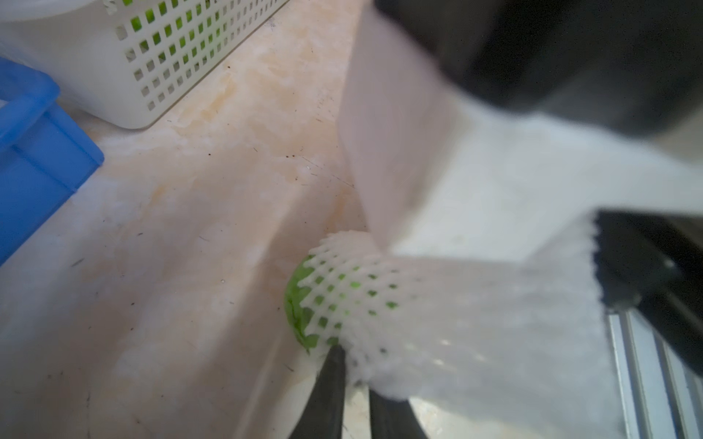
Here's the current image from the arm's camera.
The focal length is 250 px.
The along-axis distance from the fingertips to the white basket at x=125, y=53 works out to 0.114 m.
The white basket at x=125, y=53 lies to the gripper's left.
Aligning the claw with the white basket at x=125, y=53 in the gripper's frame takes 0.140 m left and 0.103 m up.
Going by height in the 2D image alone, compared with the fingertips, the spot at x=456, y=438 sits lower.
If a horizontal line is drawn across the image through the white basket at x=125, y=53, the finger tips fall below it.
